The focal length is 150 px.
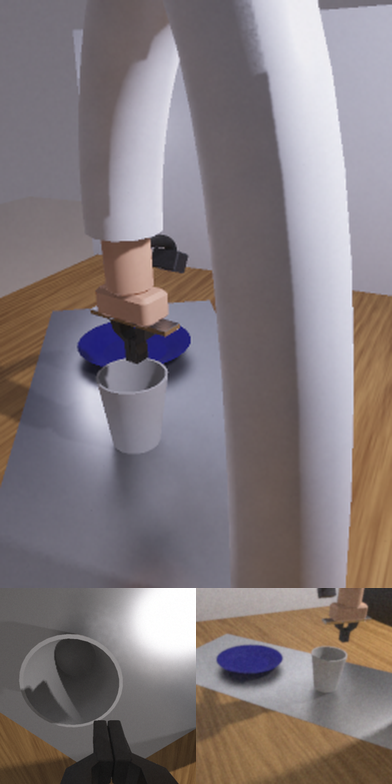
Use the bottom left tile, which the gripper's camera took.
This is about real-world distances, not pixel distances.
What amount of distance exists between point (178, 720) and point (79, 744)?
0.176 m

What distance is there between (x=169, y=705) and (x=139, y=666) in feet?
0.289

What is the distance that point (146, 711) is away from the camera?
0.256 metres

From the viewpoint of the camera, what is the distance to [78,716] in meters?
0.150

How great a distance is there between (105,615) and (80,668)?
7.3 centimetres

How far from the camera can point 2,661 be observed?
0.198 m

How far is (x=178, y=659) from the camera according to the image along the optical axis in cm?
22.1

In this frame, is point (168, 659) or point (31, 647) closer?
point (31, 647)

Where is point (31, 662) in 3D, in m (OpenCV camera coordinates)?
(-0.054, -0.019, 0.122)

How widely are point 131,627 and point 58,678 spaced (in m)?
0.111

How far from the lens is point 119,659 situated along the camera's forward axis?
0.698ft

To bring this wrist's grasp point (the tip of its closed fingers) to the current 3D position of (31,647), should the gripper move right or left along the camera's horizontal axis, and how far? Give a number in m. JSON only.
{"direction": "left", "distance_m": 0.091}

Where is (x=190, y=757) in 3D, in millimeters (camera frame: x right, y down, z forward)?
(180, 140, 317)

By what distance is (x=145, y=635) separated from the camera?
20.1 cm

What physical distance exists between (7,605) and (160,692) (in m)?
0.236

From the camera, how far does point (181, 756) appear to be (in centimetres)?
31.4

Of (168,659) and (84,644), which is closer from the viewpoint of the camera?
(84,644)

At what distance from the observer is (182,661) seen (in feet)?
0.729

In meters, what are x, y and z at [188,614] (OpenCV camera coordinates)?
(0.109, -0.086, 0.195)

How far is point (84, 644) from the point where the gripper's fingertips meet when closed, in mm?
126

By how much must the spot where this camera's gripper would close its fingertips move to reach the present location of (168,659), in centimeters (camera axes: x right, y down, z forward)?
(9.1, -6.6, 11.7)

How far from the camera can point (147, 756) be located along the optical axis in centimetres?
30.6

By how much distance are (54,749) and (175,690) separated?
229mm
